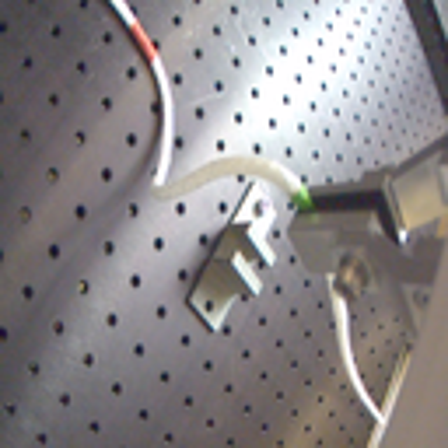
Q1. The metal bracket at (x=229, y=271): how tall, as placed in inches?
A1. 1.1

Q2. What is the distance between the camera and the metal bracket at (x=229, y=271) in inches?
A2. 9.8

